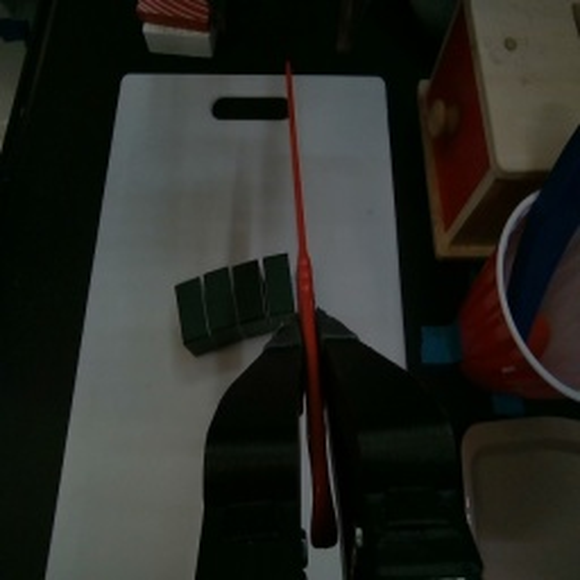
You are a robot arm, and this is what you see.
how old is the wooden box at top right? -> Can't tell its age from a photo.
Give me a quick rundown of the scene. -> A black gripper holds a thin red tool, seen edge-on, over a pale board with a dark green block cut into four slices. To the right are a wooden box with a red panel and a knob, a red and white cup holding something blue, and part of a pale container. A red and white striped item sits at the top left, and the table is dark.
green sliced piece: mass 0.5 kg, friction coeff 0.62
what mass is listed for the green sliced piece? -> 0.5 kg
Say which is more distant from the camera: the spot at [66, 225] or the spot at [406, 533]. -> spot at [66, 225]
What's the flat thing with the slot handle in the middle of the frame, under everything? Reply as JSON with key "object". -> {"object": "white cutting board"}
What is the distance between the camera and the point seen at [243, 302]? Measure in cm. Number only. -> 27.0
